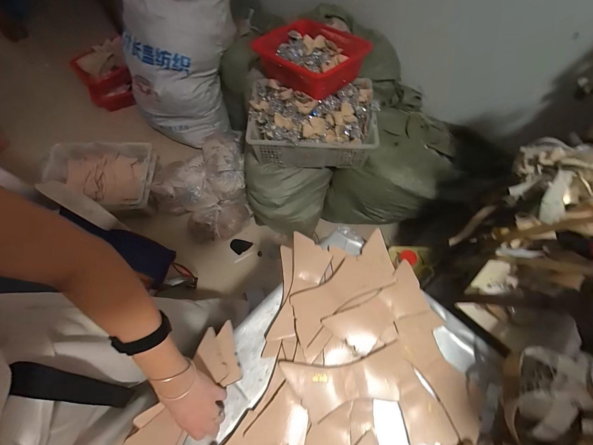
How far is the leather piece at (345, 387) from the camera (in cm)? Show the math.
Opposite edges: (291, 388), (411, 367)
True size ≈ 22.2 cm
Size in pixels = √((411 − 291)² + (388 − 367)²) = 122 px
Focal length ≈ 270 px
Depth = focal length × true size ÷ size in pixels = 270 × 22.2 ÷ 122 = 49.1 cm
